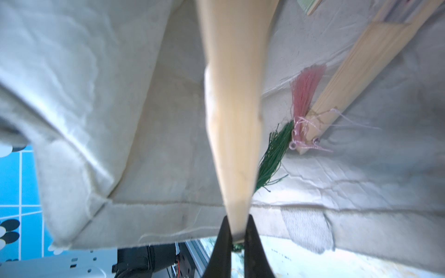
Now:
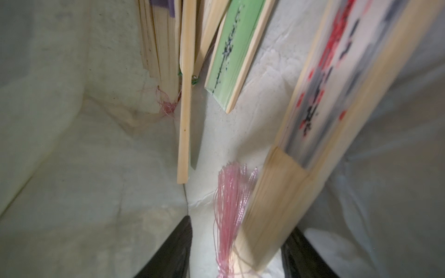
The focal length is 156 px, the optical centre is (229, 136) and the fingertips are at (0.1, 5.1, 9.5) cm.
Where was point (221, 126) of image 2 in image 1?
[293, 34]
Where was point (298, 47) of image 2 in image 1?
out of view
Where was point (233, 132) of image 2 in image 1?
[306, 36]
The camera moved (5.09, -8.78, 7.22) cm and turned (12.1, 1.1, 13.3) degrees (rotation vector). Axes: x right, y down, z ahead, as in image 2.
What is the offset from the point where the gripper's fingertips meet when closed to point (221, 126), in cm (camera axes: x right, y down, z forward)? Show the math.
Match in image 1: (293, 34)
Lens distortion: small, but non-square pixels can throw off triangulation
Estimated depth ≈ 13.8 cm
Right of the camera = (x - centre x) × depth / focal length = (221 - 229) × 13.8 / 156 = -0.7 cm
Down from the camera = (y - centre y) × depth / focal length = (126 - 136) × 13.8 / 156 = -0.9 cm
From the fingertips = (right, down, depth) - fingertips = (-0.7, -0.9, 13.8) - (0.1, 5.1, 9.5) = (-0.8, -6.0, 4.3) cm
Between the fingers? no
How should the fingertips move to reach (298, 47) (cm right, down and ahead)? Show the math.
Match in image 1: out of view, so can't triangulate
Estimated depth ≈ 8.1 cm
Right of the camera ≈ 3.6 cm
Down from the camera ≈ -4.3 cm
From the fingertips = (right, down, depth) - fingertips = (3.6, -4.3, 8.1) - (0.1, 5.1, 9.5) = (3.5, -9.4, -1.4) cm
Between the fingers? no
